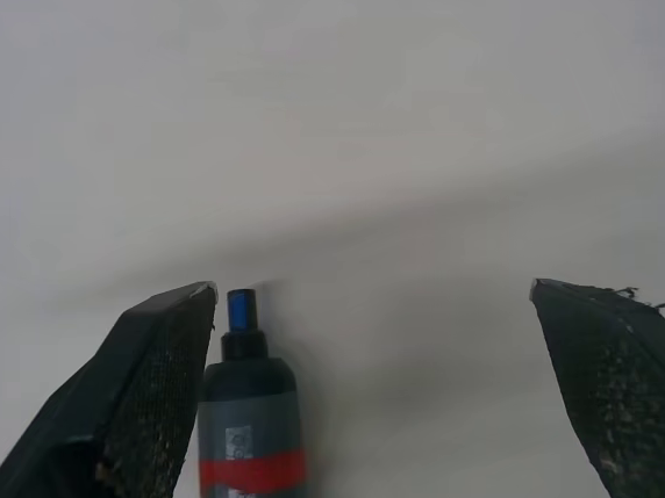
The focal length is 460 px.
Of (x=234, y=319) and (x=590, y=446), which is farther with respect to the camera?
(x=234, y=319)

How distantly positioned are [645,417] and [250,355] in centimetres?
12.5

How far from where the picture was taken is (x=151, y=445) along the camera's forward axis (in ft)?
0.220

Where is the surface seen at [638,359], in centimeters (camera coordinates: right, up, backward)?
(4.6, -1.7, -6.7)

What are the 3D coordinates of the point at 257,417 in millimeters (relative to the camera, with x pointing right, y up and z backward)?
(-25, -57, -152)

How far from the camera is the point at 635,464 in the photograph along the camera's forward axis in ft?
0.221

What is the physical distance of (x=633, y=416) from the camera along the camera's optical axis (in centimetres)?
6.8

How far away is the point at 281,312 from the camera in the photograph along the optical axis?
182 millimetres

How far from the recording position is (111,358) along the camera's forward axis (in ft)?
0.215

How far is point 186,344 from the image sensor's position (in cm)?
8.3

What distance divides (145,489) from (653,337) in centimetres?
7.9

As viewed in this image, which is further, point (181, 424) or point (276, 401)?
point (276, 401)

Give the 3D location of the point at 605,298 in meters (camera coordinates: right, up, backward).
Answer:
(0.048, -0.009, -0.080)

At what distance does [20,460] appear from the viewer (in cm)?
5.6

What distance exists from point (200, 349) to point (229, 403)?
6.7 centimetres

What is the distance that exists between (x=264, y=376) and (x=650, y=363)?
0.392 feet

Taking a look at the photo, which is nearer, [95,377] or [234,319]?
[95,377]

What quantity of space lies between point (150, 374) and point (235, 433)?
9.3 cm

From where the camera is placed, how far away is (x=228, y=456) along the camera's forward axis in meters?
0.149

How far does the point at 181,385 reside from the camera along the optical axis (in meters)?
0.080

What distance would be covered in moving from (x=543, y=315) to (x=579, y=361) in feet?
0.057
